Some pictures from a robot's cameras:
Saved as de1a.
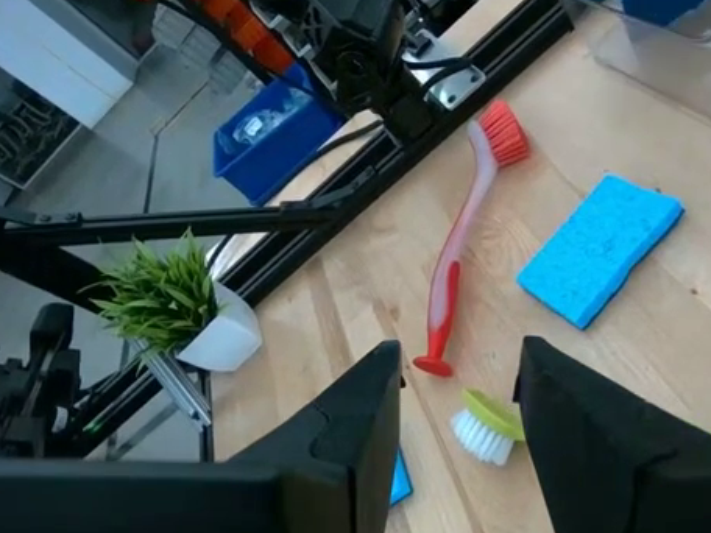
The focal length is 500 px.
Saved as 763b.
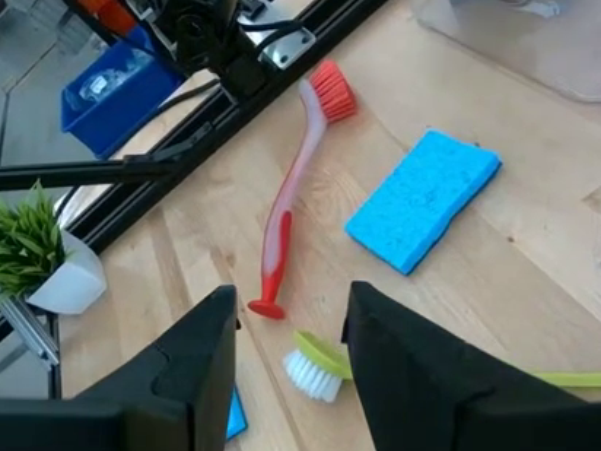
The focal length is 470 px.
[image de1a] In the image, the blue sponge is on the right.
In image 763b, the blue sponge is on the right.
